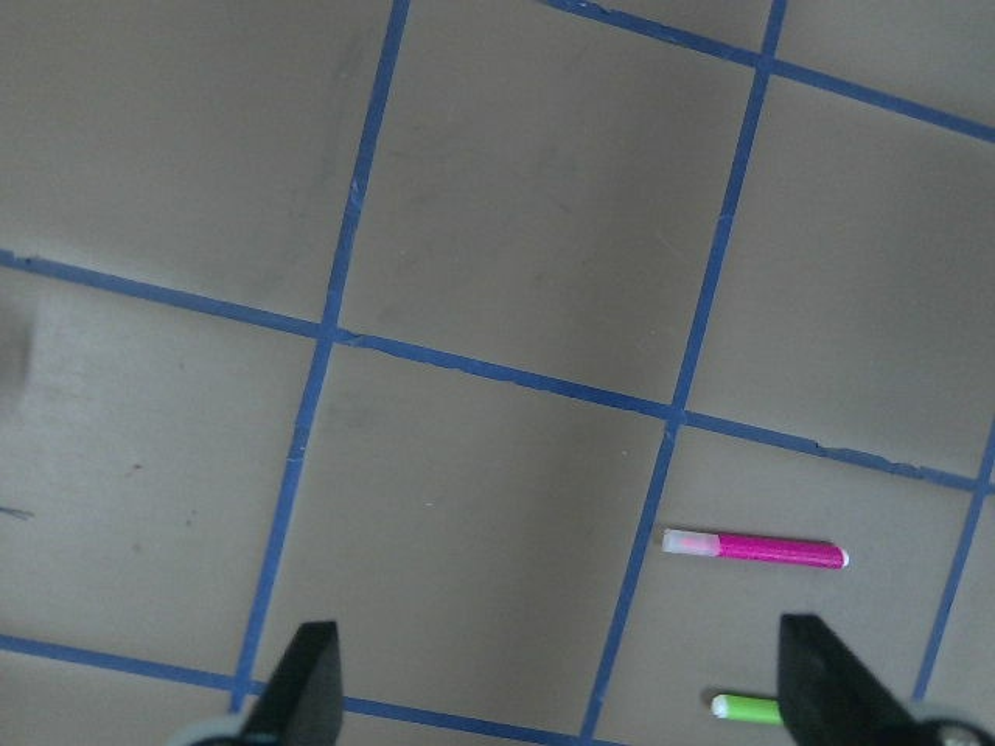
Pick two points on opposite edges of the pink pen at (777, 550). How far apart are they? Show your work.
Real size ≈ 13.5 cm
Opposite edges: (662, 539), (848, 557)
Size in the image = sqrt((848 - 662)^2 + (557 - 539)^2) = 187 px
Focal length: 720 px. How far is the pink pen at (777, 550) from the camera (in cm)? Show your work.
Distance = focal length * real size / size in the image = 720 * 13.5 / 187 = 52.0 cm
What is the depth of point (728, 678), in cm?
51.5
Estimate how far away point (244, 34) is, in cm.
43.8
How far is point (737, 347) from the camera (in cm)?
49.2
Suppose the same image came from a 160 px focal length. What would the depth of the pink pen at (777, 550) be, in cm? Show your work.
Distance = focal length * real size / size in the image = 160 * 13.5 / 187 = 11.6 cm
